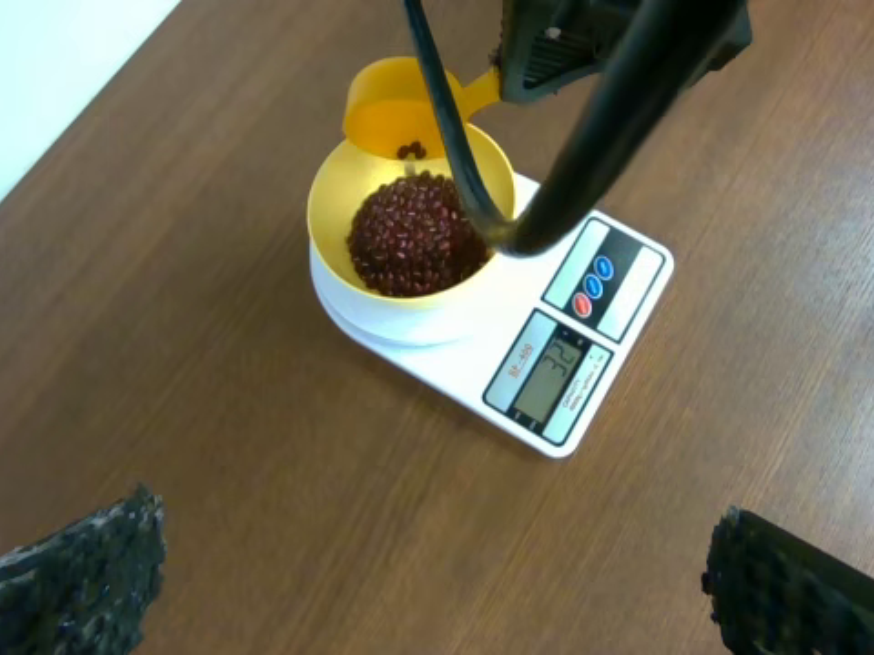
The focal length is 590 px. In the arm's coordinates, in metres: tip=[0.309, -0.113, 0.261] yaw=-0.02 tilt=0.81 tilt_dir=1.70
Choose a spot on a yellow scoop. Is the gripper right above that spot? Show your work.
Yellow scoop: pixel (390, 119)
Spot straight below the gripper: (513, 540)
Error right in the image ≈ -0.051 m
Error up in the image ≈ 0.199 m
Image right, in the arm's axes = (cos(yaw), sin(yaw)) = (cos(-0.02), sin(-0.02)) = (1.000, -0.020)
Image up, in the arm's axes = (-sin(yaw), cos(yaw)) = (0.020, 1.000)
Move = error right × image right + error up × image up = -0.051 × (1.000, -0.020) + 0.199 × (0.020, 1.000) = (-0.047, 0.200) m
Target = tip + move = (0.309, -0.113) + (-0.047, 0.200) = (0.262, 0.087) m
Length of the move = √((-0.047)² + 0.200²) = 0.205 m
Lined up (within 0.02 m)? 0.205 ≥ 0.02, so no
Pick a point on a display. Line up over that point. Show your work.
Display: pixel (556, 366)
Spot straight below the gripper: (513, 540)
Error right in the image ≈ 0.029 m
Error up in the image ≈ 0.100 m
Image right, in the arm's axes = (cos(yaw), sin(yaw)) = (cos(-0.02), sin(-0.02)) = (1.000, -0.020)
Image up, in the arm's axes = (-sin(yaw), cos(yaw)) = (0.020, 1.000)
Move = error right × image right + error up × image up = 0.029 × (1.000, -0.020) + 0.100 × (0.020, 1.000) = (0.031, 0.099) m
Target = tip + move = (0.309, -0.113) + (0.031, 0.099) = (0.340, -0.014) m
Length of the move = √(0.031² + 0.099²) = 0.104 m
Lined up before moving (within 0.02 m)? 0.104 ≥ 0.02, so no
